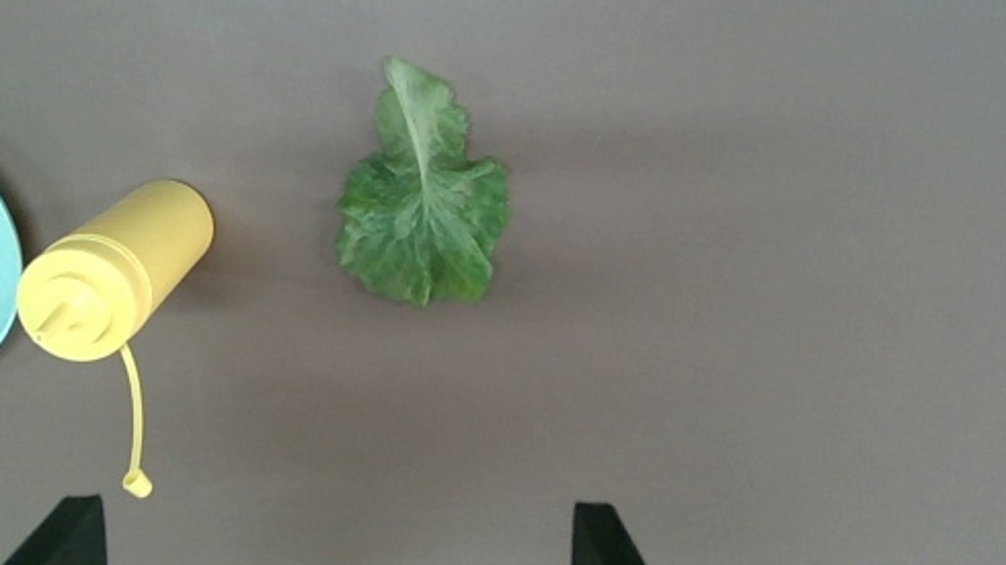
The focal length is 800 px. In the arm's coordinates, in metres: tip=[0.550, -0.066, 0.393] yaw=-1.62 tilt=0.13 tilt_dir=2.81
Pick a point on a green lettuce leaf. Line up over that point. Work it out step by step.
Green lettuce leaf: pixel (423, 200)
Spot straight below the gripper: (397, 182)
Offset right in the picture ≈ 0.018 m
Offset up in the picture ≈ -0.011 m
Picture right, in the arm's axes = (cos(yaw), sin(yaw)) = (cos(-1.62), sin(-1.62)) = (-0.049, -0.999)
Picture up, in the arm's axes = (-sin(yaw), cos(yaw)) = (0.999, -0.049)
Move = offset right × picture right + offset up × picture up = 0.018 × (-0.049, -0.999) + (-0.011) × (0.999, -0.049) = (-0.012, -0.017) m
Goal = tip + move = (0.550, -0.066) + (-0.012, -0.017) = (0.538, -0.083) m
Length of the move = √((-0.012)² + (-0.017)²) = 0.021 m
Lined up to begin with (within 0.02 m)? 0.021 ≥ 0.02, so no
